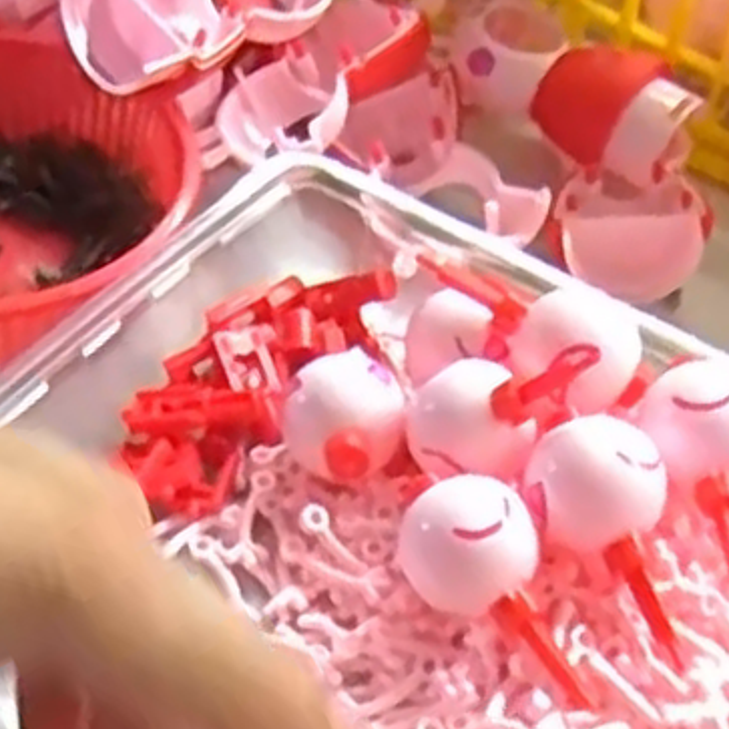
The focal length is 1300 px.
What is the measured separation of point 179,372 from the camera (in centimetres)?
38.3

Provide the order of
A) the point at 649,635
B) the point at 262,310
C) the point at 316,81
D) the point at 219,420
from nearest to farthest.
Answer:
the point at 649,635 → the point at 219,420 → the point at 262,310 → the point at 316,81

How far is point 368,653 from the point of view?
1.087ft

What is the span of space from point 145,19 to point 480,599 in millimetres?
240

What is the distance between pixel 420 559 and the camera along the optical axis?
325 millimetres

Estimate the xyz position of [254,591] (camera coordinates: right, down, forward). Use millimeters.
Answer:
(-30, 62, 353)

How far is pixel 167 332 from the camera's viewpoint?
0.407 metres

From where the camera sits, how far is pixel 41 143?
0.459 m

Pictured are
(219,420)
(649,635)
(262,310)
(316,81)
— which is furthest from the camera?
(316,81)

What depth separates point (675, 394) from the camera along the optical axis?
0.341 metres

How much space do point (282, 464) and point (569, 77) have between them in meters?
0.193

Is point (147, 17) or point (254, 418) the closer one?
point (254, 418)

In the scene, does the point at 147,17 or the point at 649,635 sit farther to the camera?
the point at 147,17

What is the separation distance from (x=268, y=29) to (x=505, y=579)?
0.744 ft

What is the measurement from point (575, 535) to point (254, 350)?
4.72 inches

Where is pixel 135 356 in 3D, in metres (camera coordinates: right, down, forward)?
(-0.072, -0.002, 0.407)

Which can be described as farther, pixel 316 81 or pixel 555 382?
pixel 316 81

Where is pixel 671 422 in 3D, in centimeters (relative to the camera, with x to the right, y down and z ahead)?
(8.0, 1.5, 34.1)

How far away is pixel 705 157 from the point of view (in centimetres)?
49.8

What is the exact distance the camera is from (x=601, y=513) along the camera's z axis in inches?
12.54

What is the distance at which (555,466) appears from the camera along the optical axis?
32.7cm

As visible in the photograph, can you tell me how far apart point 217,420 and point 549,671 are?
119mm

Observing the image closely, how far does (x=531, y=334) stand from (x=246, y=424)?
8.5cm
